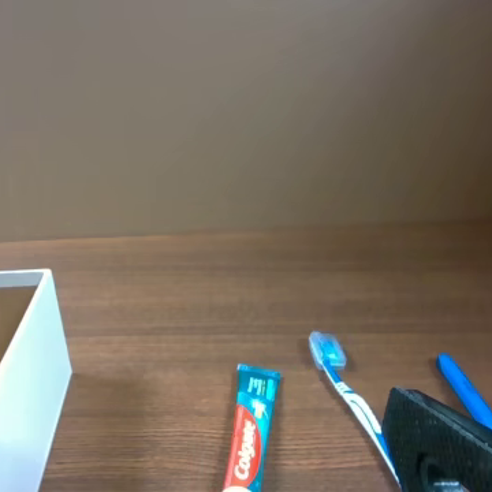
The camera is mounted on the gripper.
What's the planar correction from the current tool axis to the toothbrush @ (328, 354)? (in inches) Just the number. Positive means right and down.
[4.8, 6.6]

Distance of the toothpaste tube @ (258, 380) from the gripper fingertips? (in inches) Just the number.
10.6

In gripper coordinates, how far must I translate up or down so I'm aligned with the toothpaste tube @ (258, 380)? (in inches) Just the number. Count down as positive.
6.7

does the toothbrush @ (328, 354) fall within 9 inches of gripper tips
No

